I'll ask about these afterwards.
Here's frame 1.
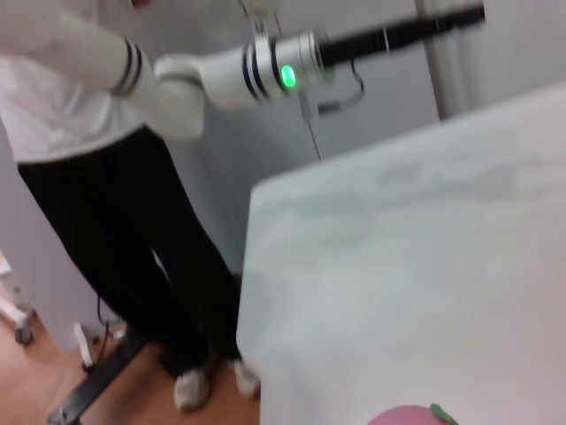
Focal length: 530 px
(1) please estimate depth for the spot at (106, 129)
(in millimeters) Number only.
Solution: 1128
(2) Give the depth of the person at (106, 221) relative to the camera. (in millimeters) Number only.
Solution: 1299
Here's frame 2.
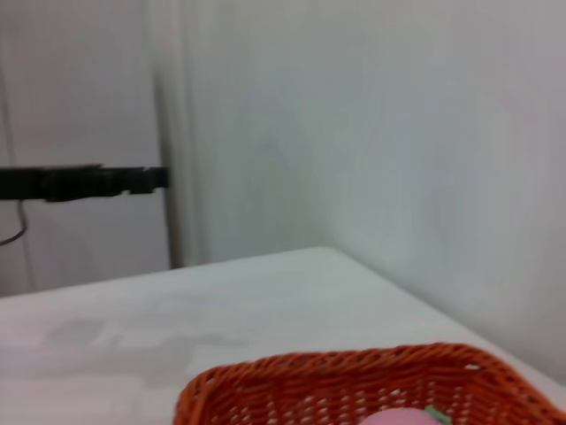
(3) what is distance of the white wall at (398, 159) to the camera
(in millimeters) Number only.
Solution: 700
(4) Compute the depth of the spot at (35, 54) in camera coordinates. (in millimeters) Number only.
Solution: 1134
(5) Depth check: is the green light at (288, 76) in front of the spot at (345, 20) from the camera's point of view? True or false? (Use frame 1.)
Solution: true
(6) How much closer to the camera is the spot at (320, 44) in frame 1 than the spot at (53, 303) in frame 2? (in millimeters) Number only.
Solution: 120
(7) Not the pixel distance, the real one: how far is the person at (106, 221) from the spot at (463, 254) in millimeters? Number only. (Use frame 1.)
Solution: 995
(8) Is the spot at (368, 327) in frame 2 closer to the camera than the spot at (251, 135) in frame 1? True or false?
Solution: true
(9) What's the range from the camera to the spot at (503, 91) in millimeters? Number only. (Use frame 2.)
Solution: 543
